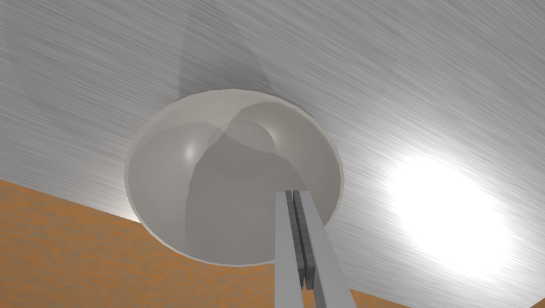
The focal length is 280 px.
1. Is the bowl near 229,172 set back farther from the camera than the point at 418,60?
Yes
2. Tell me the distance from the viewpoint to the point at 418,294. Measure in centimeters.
46.1
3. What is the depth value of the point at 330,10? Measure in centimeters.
24.9
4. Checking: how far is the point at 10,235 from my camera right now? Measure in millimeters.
1369
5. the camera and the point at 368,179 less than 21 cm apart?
No
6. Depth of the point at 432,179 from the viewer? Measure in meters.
0.347
